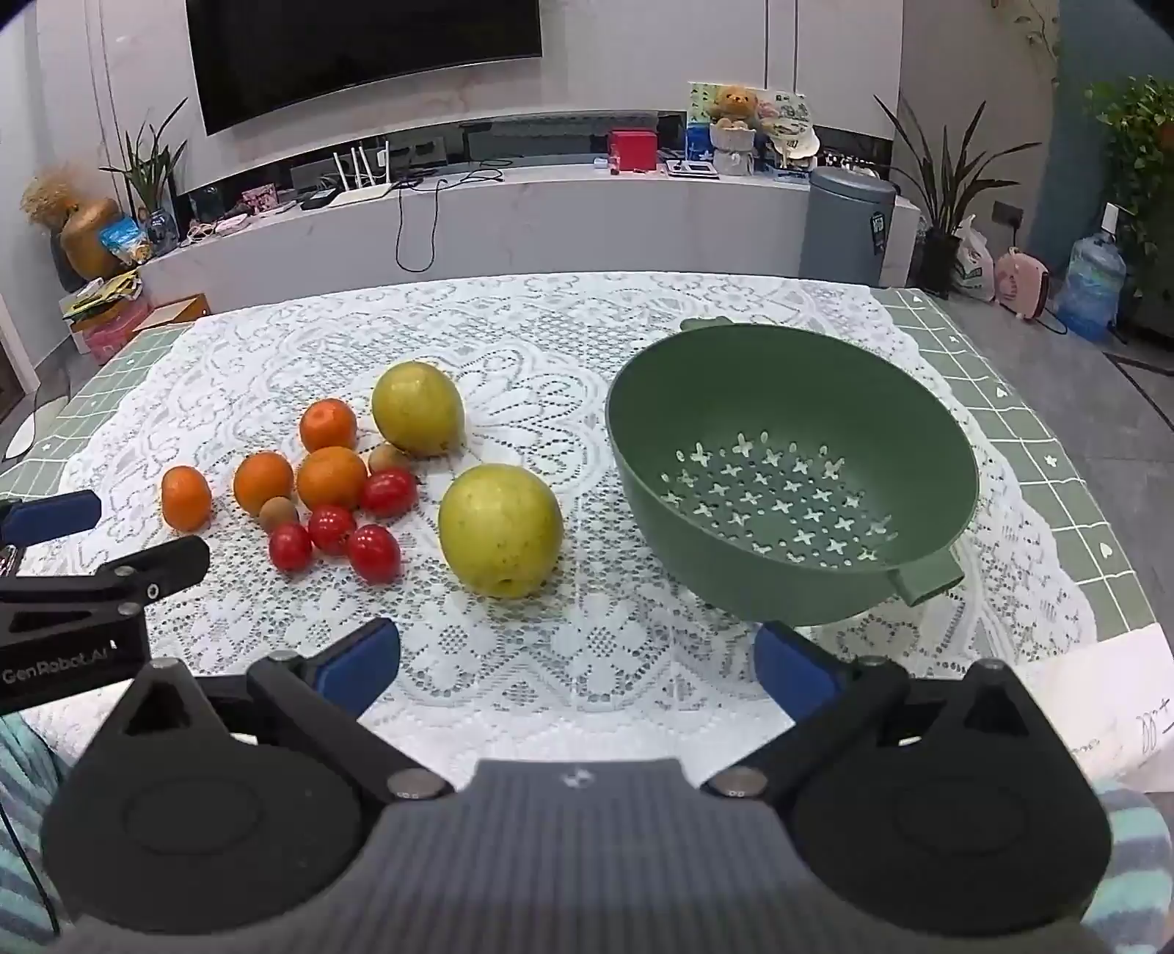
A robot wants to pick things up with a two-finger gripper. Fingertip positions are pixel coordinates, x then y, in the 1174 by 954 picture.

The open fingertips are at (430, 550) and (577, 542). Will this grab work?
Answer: Yes

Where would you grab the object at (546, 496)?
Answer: [[442, 583], [566, 509]]

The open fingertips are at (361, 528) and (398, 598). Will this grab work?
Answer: No

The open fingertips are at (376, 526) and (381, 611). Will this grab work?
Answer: Yes

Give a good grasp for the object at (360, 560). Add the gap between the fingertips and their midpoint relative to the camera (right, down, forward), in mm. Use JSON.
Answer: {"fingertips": [[330, 582], [427, 542]], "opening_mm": 63, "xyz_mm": [-114, 38, 301]}

